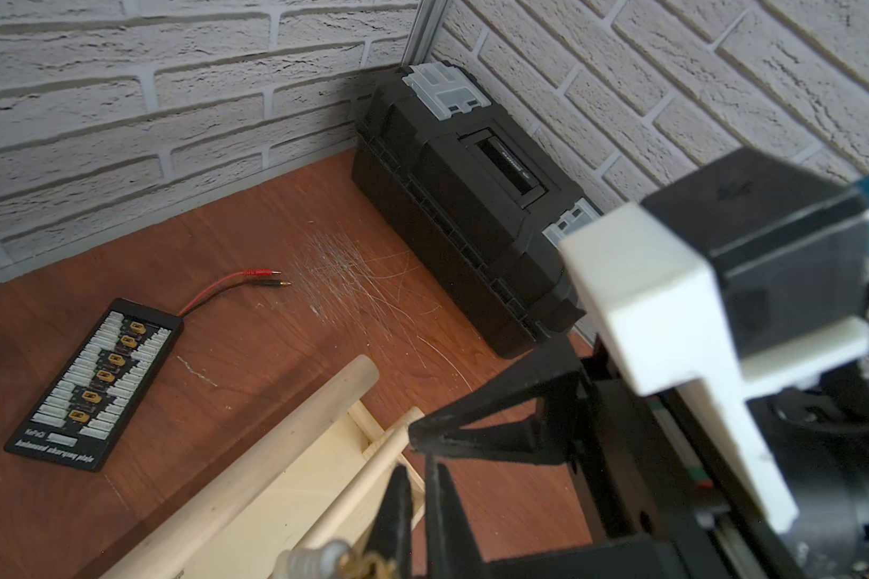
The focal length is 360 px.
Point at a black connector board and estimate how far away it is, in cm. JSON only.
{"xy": [71, 428], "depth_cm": 31.5}
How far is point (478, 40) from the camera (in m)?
0.576
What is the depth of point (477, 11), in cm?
55.7
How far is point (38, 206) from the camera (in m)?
0.370
